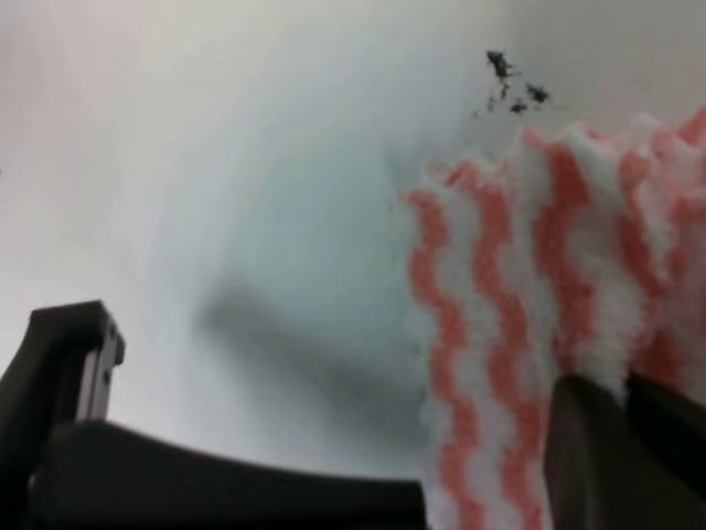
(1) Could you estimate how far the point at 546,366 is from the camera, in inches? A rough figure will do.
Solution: Around 5 inches.
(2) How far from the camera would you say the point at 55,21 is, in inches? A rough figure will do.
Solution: Maybe 8 inches.
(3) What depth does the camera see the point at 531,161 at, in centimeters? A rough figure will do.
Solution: 11 centimeters or so.
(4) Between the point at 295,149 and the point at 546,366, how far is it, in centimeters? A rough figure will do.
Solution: Approximately 8 centimeters.
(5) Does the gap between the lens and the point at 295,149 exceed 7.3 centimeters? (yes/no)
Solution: Yes
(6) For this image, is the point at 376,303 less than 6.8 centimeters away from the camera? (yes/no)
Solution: No
